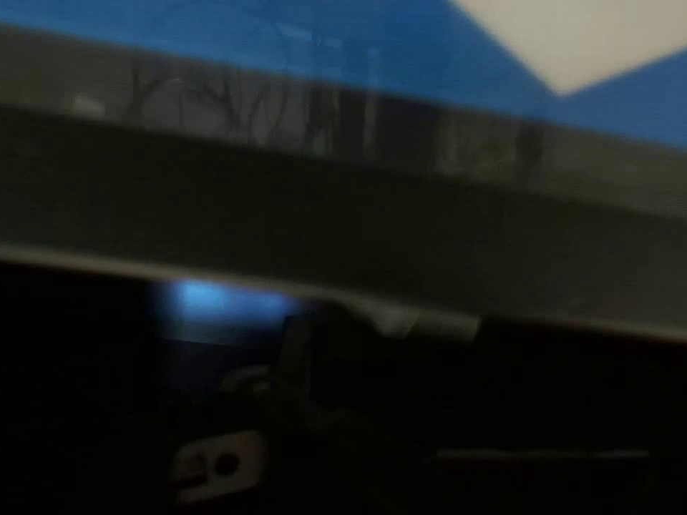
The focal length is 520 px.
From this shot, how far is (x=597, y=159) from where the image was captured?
0.199 feet

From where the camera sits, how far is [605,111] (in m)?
0.060

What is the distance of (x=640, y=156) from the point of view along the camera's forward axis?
0.201ft

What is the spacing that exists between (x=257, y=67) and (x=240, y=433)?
0.080 metres

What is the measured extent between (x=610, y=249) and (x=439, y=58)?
3.0 centimetres

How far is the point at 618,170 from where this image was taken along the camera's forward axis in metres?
0.061

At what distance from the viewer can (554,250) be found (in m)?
0.062

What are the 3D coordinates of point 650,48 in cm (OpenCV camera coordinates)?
(3.5, -2.4, 6.0)

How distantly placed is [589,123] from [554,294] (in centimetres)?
2.0

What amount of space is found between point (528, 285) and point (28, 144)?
57 mm

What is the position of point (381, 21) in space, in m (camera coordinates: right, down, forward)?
(0.004, -0.025, 0.057)

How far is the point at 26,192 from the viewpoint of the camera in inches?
2.16

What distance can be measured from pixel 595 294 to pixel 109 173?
5.7cm

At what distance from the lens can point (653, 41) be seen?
6.0cm

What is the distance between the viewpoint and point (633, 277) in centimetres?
6.3

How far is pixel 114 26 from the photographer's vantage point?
0.177 feet

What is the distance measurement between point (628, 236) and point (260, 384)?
0.080 m

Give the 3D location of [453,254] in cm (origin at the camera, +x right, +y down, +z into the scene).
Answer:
(1.3, 0.0, 6.0)
